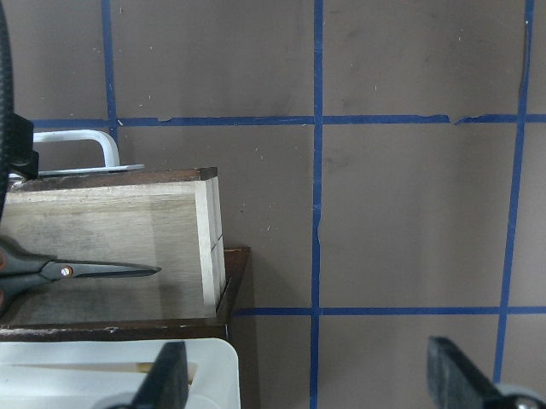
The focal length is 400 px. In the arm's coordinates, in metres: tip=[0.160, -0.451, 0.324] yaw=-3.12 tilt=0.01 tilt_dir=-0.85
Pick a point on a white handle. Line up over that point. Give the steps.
White handle: pixel (111, 152)
Spot straight below the gripper: (289, 227)
Error right in the image ≈ -0.201 m
Error up in the image ≈ 0.095 m
Image right, in the arm's axes = (cos(yaw), sin(yaw)) = (cos(-3.12), sin(-3.12)) = (-1.000, -0.022)
Image up, in the arm's axes = (-sin(yaw), cos(yaw)) = (0.022, -1.000)
Move = error right × image right + error up × image up = -0.201 × (-1.000, -0.022) + 0.095 × (0.022, -1.000) = (0.203, -0.091) m
Target = tip + move = (0.160, -0.451) + (0.203, -0.091) = (0.363, -0.542) m
Length of the move = √(0.203² + (-0.091)²) = 0.222 m
Lined up before moving (within 0.02 m)? 0.222 ≥ 0.02, so no
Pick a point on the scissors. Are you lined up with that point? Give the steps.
Scissors: pixel (23, 270)
Spot straight below the gripper: (289, 227)
Error right in the image ≈ -0.204 m
Error up in the image ≈ 0.001 m
Image right, in the arm's axes = (cos(yaw), sin(yaw)) = (cos(-3.12), sin(-3.12)) = (-1.000, -0.022)
Image up, in the arm's axes = (-sin(yaw), cos(yaw)) = (0.022, -1.000)
Move = error right × image right + error up × image up = -0.204 × (-1.000, -0.022) + 0.001 × (0.022, -1.000) = (0.204, 0.003) m
Target = tip + move = (0.160, -0.451) + (0.204, 0.003) = (0.364, -0.448) m
Length of the move = √(0.204² + 0.003²) = 0.204 m
Lined up (within 0.02 m)? 0.204 ≥ 0.02, so no
